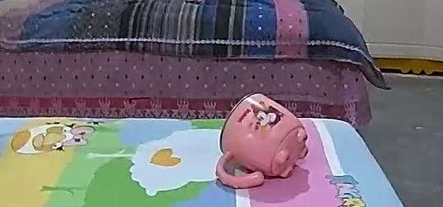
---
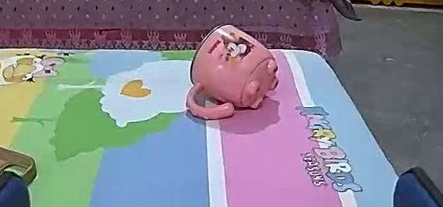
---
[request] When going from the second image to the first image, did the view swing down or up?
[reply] Up
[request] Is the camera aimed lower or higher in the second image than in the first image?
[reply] Lower
